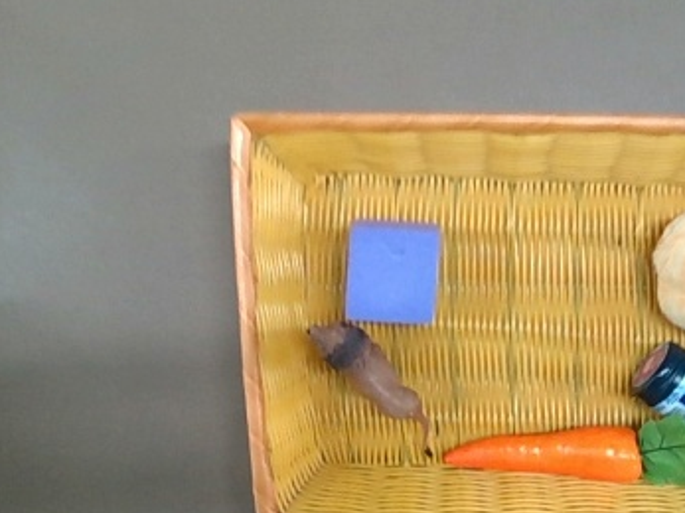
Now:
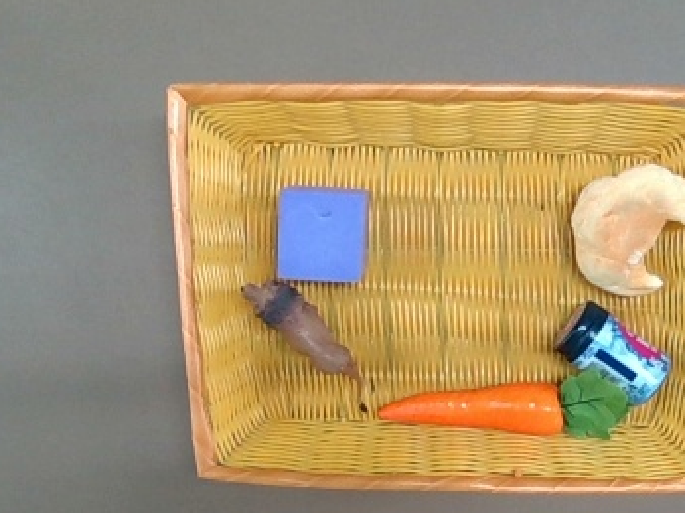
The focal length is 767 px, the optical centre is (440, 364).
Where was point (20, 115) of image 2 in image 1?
[66, 141]
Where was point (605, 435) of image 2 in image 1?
[684, 482]
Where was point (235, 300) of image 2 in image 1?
[296, 339]
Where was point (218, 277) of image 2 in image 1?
[279, 315]
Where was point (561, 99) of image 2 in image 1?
[651, 131]
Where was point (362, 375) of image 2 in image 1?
[427, 418]
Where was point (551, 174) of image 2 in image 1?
[630, 207]
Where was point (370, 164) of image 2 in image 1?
[438, 195]
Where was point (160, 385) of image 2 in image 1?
[212, 427]
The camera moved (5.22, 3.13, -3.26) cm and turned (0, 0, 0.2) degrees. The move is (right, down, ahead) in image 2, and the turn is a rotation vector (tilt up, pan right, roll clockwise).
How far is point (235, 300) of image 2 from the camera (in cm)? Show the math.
Match in image 1: (296, 339)
Lens distortion: small
Without the rotation = (296, 339) rotated by (0, 0, -0.2) degrees = (296, 340)
Disparity in x = 296 - 235 = 61 px
Pixels from centre = 296 - 440 = -144 px
Depth = (focal length * move right - pixels from centre * move ahead) / disparity = (767 * 5.22 - (-144) * (-3.26)) / 61 = (4003.74 - 469.44) / 61 = 3534.3 / 61 = 57.9 cm
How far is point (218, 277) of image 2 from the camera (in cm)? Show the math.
Match in image 1: (279, 315)
Lens distortion: small
Without the rotation = (279, 315) rotated by (0, 0, -0.2) degrees = (279, 316)
Disparity in x = 279 - 218 = 61 px
Pixels from centre = 279 - 440 = -161 px
Depth = (focal length * move right - pixels from centre * move ahead) / disparity = (767 * 5.22 - (-161) * (-3.26)) / 61 = (4003.74 - 524.86) / 61 = 3478.88 / 61 = 57.0 cm
